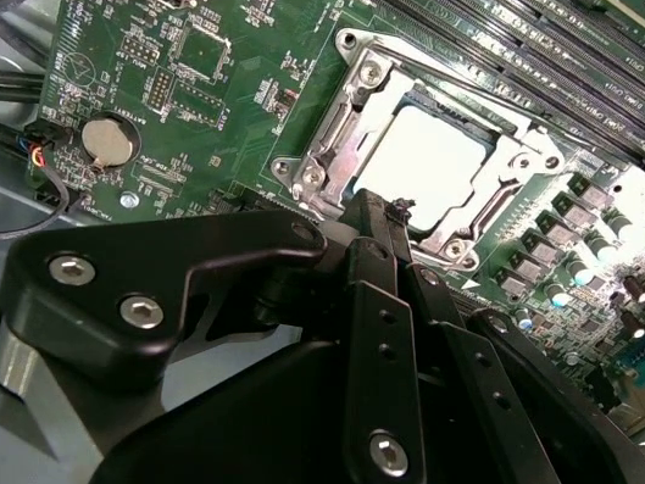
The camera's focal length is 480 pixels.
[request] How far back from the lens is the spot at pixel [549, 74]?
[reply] 17.3 cm.
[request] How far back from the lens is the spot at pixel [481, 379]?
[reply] 8.6 cm.
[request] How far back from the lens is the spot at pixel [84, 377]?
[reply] 6.8 cm.
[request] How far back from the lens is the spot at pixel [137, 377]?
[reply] 6.8 cm.
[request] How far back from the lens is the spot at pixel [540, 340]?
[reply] 24.0 cm.
